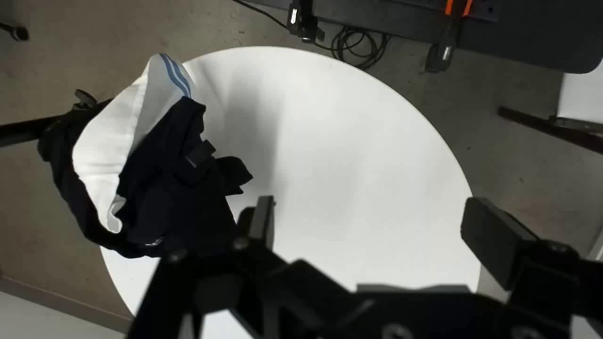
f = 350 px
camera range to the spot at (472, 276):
68.2 centimetres
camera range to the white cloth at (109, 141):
49.4 centimetres
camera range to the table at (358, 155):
67.8 centimetres
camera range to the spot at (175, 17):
140.4 centimetres
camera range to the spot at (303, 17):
48.5 centimetres
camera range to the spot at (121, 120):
50.0 centimetres
